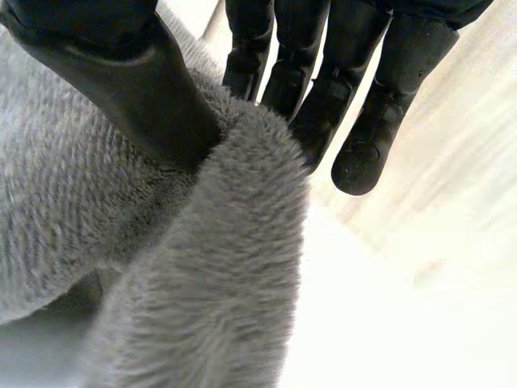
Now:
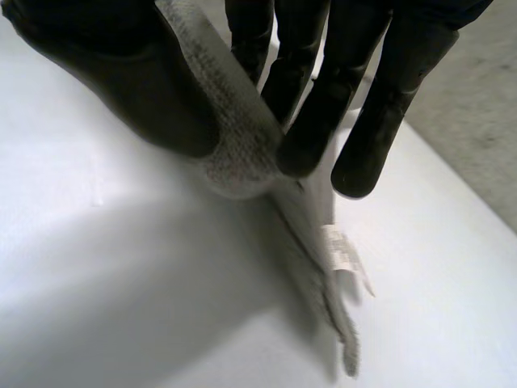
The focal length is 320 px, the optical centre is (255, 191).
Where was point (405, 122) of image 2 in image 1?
[343, 257]
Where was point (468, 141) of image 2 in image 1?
[407, 277]
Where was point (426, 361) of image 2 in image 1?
out of view
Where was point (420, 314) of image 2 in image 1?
out of view
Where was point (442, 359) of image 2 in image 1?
out of view
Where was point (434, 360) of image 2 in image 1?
out of view
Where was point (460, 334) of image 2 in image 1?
out of view
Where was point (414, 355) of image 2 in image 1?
out of view
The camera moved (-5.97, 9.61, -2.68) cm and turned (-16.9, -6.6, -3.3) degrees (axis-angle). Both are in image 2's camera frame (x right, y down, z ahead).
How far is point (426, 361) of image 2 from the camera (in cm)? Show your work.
In image 1: out of view, so can't triangulate
Depth ≈ 21.7 cm
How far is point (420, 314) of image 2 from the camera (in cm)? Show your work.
In image 1: out of view, so can't triangulate
Depth ≈ 24.7 cm
